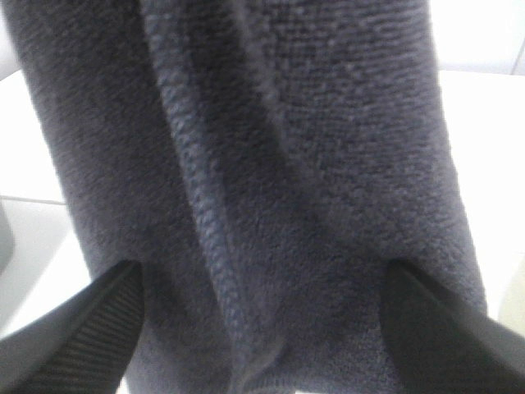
how do i move the hand so it points straight at the towel near (262, 180), left/right and up/down
I need it in cm. Answer in a sentence.
=> The horizontal and vertical correction to target the towel near (262, 180) is 0.0cm to the left and 3.3cm up.
